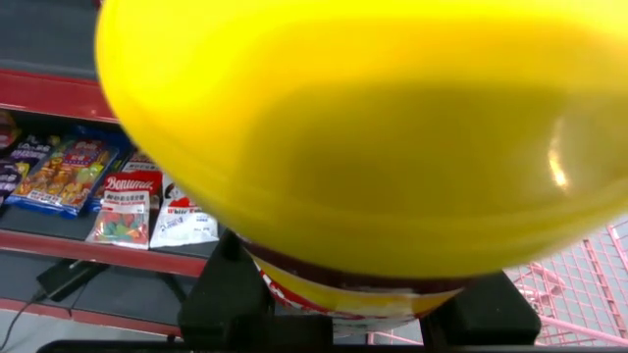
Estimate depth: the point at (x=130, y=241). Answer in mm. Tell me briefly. About 661 millimetres from the camera.
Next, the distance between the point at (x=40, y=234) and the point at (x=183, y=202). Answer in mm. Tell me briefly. Around 299 millimetres, point to point.
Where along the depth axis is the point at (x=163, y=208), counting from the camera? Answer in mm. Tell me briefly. The camera is 681 millimetres from the point at (x=163, y=208).
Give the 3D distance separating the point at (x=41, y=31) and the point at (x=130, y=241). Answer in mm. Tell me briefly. roughly 419 millimetres
